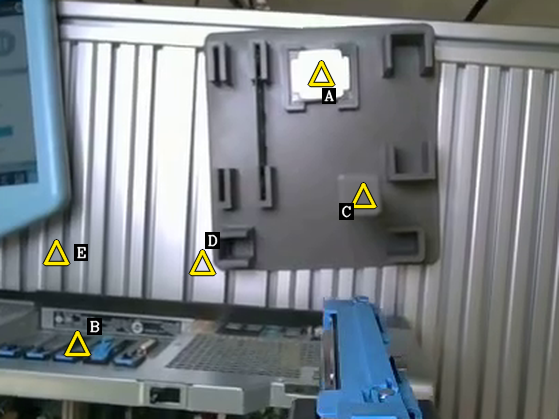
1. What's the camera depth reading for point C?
34.9 centimetres.
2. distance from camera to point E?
52.1 centimetres.
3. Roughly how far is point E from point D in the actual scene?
13.8 centimetres.
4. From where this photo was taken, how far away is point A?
47.2 centimetres.
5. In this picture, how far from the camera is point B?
45.7 centimetres.
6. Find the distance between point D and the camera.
50.8 centimetres.
